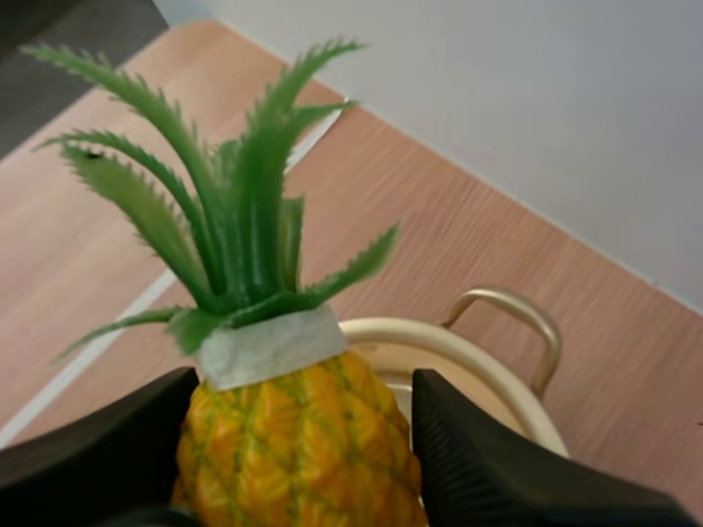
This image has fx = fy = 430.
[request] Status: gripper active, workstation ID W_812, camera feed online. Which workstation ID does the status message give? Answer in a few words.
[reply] W_812
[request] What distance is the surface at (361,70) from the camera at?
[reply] Maybe 32.9 centimeters.
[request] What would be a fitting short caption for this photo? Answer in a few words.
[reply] Gripper holding a toy pineapple
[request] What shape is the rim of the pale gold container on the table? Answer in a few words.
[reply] Round, like a circle
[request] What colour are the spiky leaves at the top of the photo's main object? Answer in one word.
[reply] Green
